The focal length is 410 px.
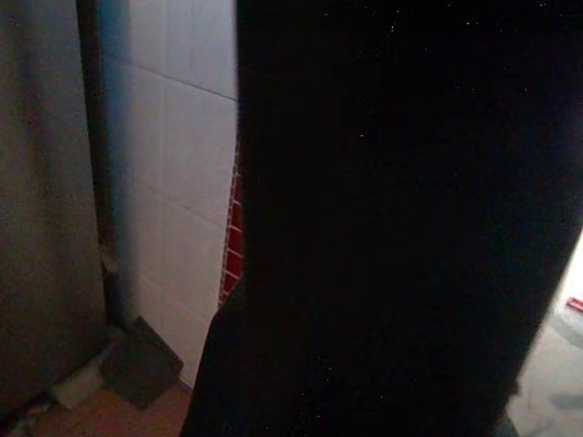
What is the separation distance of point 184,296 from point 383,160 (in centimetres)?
83.4

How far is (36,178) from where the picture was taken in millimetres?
658

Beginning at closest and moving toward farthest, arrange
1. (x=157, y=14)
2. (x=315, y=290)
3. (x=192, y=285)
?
1. (x=315, y=290)
2. (x=157, y=14)
3. (x=192, y=285)

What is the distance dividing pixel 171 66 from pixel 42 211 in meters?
0.33

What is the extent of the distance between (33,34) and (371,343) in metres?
0.70

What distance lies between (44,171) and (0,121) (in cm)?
10.5

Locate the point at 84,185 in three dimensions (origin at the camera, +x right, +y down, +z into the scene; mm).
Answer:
(-378, -61, 735)

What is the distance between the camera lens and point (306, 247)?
2.37 inches

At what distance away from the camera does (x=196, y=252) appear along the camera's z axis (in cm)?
76.7

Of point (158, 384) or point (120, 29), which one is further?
point (158, 384)

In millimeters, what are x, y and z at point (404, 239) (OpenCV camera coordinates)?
(16, 3, 59)

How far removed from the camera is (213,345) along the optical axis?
7.5 centimetres

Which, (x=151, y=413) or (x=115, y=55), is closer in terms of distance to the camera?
(x=115, y=55)

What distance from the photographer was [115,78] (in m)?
0.73

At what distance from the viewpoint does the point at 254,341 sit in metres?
0.06

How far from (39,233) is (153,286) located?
0.27 meters

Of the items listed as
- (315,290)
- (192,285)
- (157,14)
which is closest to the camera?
(315,290)

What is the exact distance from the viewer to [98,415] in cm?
88.1

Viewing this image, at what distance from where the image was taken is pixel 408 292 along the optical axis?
6.1 cm

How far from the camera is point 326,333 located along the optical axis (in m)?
0.06

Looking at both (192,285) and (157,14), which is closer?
(157,14)

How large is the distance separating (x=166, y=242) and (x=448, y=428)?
2.609 ft

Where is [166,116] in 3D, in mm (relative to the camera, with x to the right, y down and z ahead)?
(-214, -174, 687)
